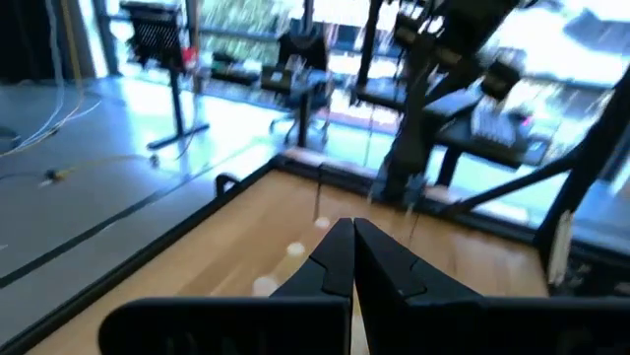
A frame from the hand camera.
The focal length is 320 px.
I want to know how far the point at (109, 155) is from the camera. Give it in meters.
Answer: The camera is 2.600 meters from the point at (109, 155).
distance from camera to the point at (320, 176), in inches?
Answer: Its depth is about 37.2 inches.
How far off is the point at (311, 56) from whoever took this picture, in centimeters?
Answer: About 282.4 centimeters.
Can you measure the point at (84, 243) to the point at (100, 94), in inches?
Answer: The distance is about 101.8 inches.
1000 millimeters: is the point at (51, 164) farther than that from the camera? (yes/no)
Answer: Yes
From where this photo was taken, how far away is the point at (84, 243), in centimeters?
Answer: 174.0 centimeters or so.
